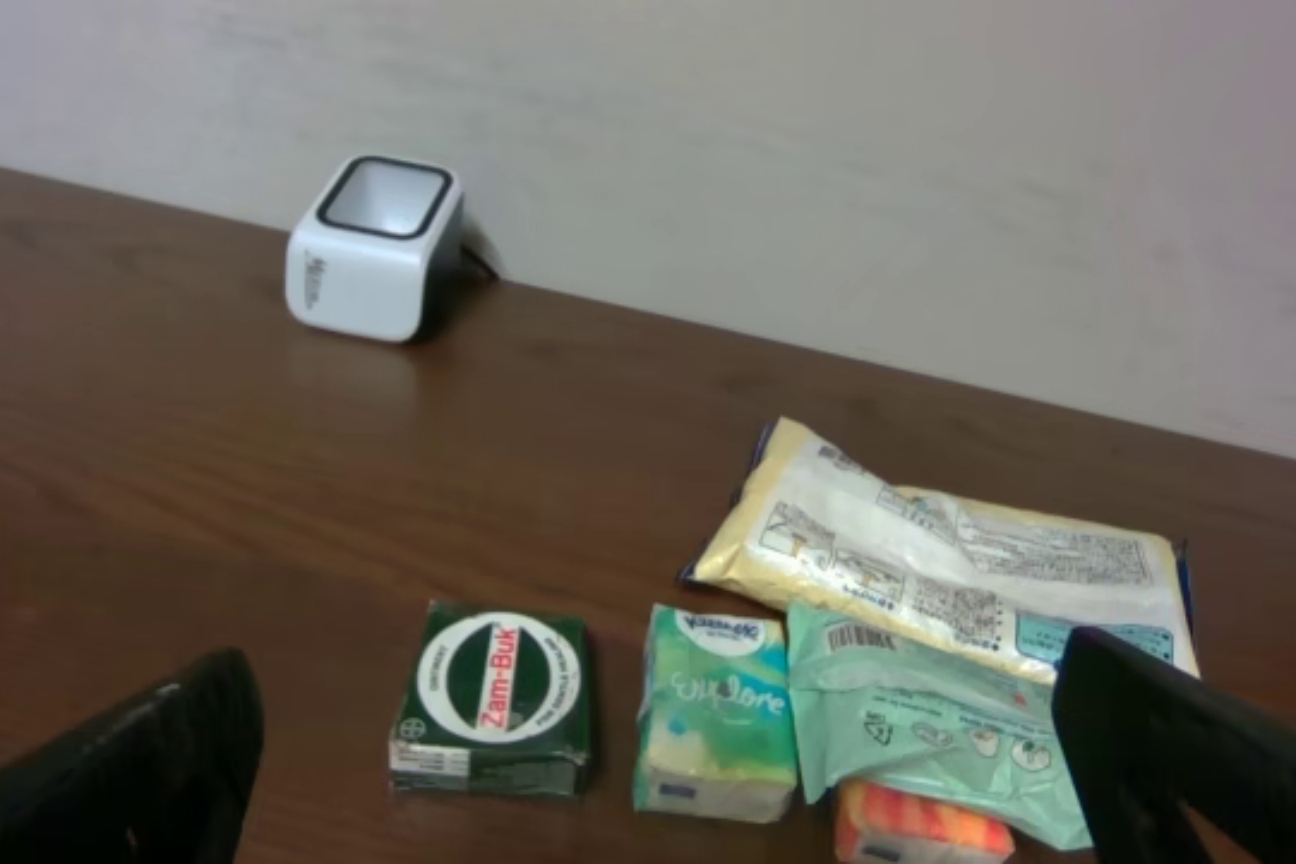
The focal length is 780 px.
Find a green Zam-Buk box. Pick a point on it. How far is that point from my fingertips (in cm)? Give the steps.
Where the fingertips would meet: pixel (641, 714), depth: about 9.5 cm
Green Zam-Buk box: pixel (493, 728), depth: about 24.7 cm
Ahead = object depth - fingertip depth = 24.7 - 9.5 = 15.2 cm
Right of the fingertips: about -4.7 cm
Down from the fingertips: about 6.0 cm
Total distance = sqrt(ahead^2 + right^2 + down^2) = sqrt(15.2^2 + (-4.7)^2 + 6.0^2) = 17.0 cm
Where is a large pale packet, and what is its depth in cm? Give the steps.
Position in the image: (968, 574)
Edge pixels: (740, 501), (1190, 639)
Apparent size = sqrt((1190 - 740)^2 + (639 - 501)^2) = 471 px
Actual size: about 18.9 cm
Distance from the camera = focal length * actual size / apparent size = 780 * 18.9 / 471 = 31.3 cm
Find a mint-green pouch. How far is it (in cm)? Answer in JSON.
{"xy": [915, 718], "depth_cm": 24.3}
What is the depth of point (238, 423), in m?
0.40
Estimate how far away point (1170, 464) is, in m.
0.54
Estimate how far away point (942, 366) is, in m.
0.61
